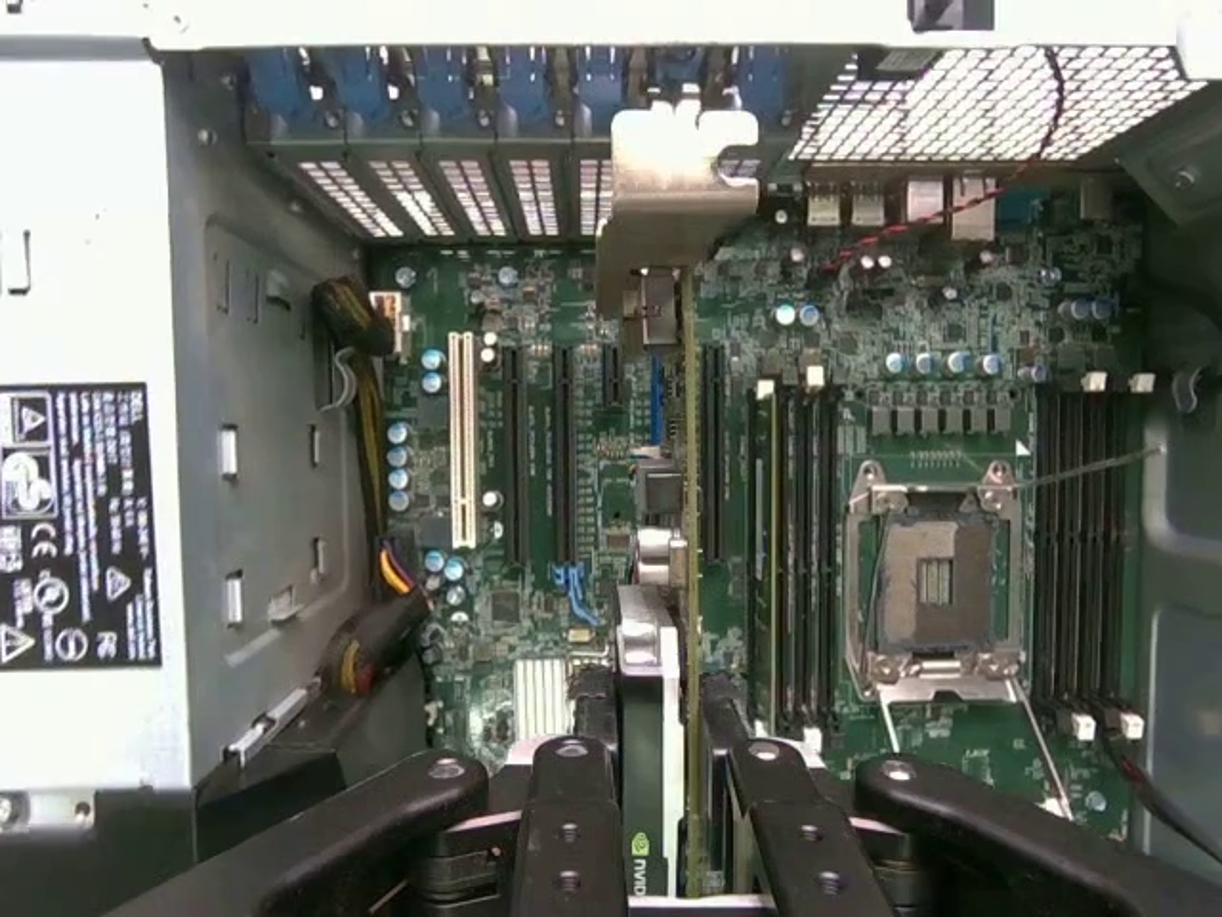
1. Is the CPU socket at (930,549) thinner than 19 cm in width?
yes
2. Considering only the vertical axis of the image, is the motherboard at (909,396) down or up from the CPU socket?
up
